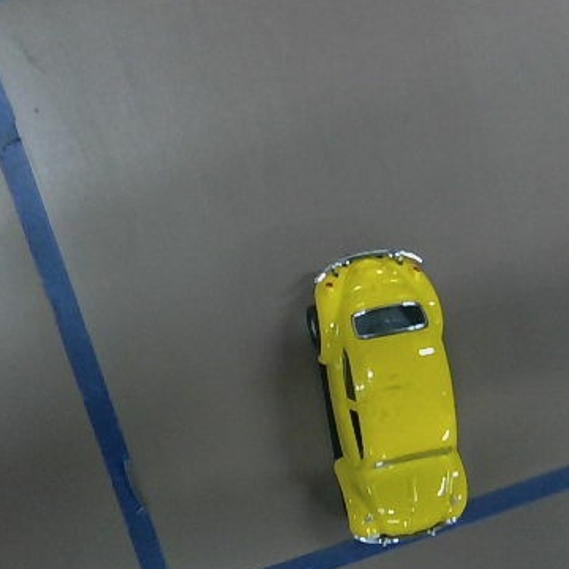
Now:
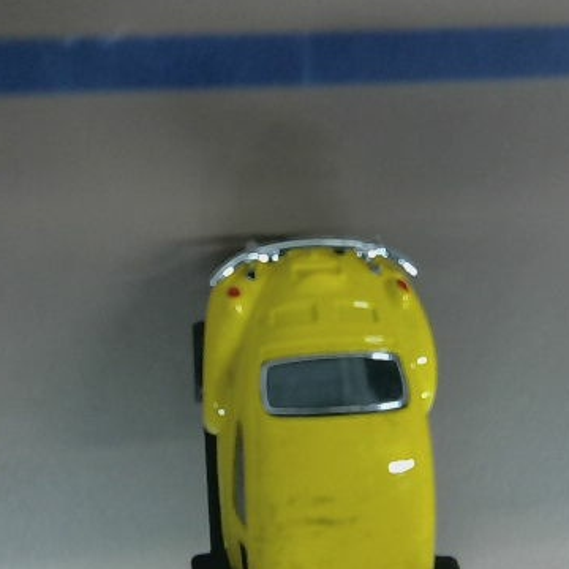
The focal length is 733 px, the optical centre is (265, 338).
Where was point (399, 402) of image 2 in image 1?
moved
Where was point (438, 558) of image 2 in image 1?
on the gripper
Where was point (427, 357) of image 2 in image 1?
moved
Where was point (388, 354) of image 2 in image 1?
moved
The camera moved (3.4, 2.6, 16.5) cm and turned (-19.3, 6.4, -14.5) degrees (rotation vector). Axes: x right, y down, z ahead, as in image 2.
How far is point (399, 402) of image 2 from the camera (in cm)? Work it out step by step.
Same point in image 1: it moved, so can't triangulate
Depth by eye ≈ 13.1 cm
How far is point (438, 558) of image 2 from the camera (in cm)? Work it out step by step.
Same point in image 1: it moves with the camera, so can't triangulate
Depth by eye ≈ 15.4 cm
